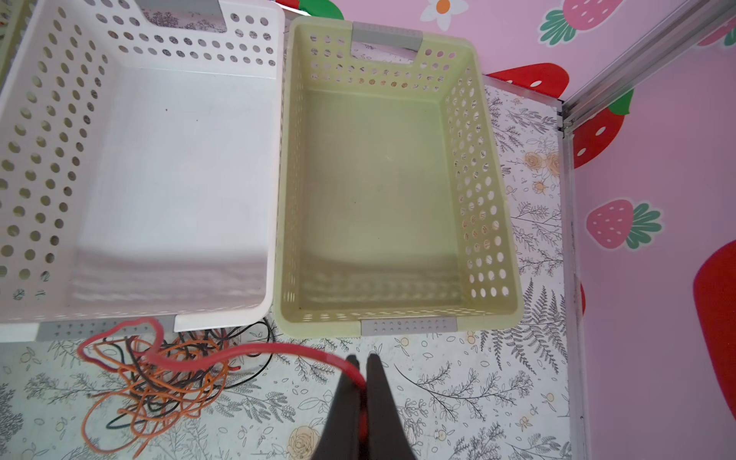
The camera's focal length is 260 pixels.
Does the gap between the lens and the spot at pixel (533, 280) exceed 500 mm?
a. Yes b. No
b

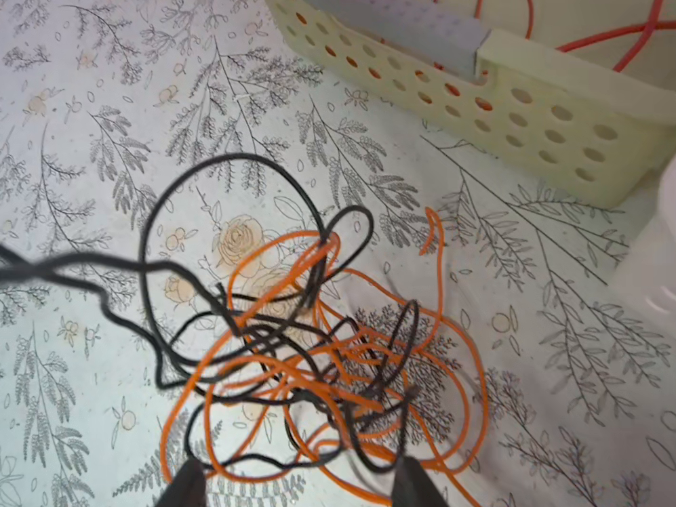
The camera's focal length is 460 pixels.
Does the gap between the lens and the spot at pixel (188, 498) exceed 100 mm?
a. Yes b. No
b

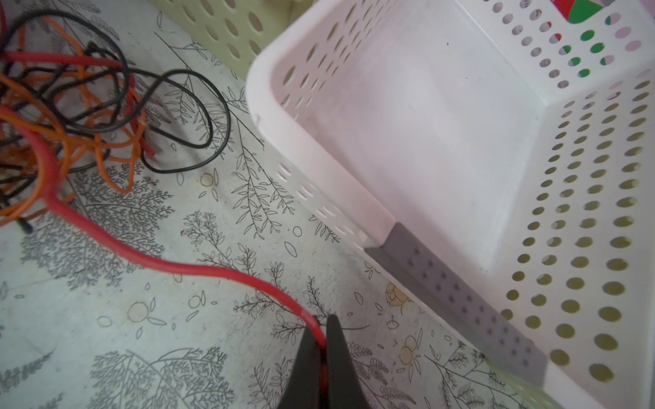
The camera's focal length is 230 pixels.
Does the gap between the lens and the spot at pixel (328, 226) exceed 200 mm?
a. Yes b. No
b

